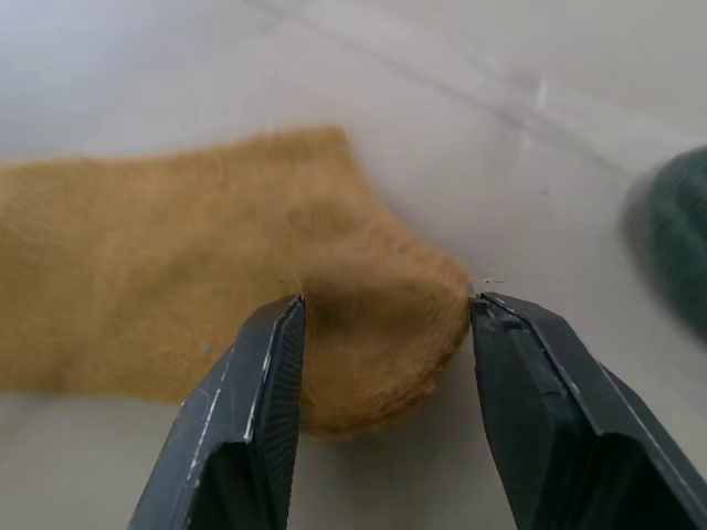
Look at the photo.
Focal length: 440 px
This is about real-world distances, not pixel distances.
How far would I have to move to get from the spot at pixel (296, 38) to the spot at pixel (65, 220) in a straight line?
Answer:
roughly 122 millimeters
nearer the camera? the spot at pixel (471, 318) or the spot at pixel (296, 38)
Answer:
the spot at pixel (471, 318)
Please tell me the depth of the spot at pixel (33, 358) as seen from the camera.
Answer:
roughly 110 millimeters
At what distance from the camera does the spot at pixel (371, 317) appear?
Answer:
roughly 98 millimeters
How far is the spot at pixel (371, 317) away from the spot at pixel (291, 229)?
Answer:
roughly 34 millimeters
In three-dimensional space, how far apart are the spot at pixel (34, 282) and the spot at pixel (471, 318)?
Answer:
roughly 115 millimeters
So how far away from us is the spot at pixel (34, 282) in this picture?
Answer:
roughly 118 millimeters
How far does the camera sit from the spot at pixel (65, 220)?
Answer:
roughly 126 millimeters
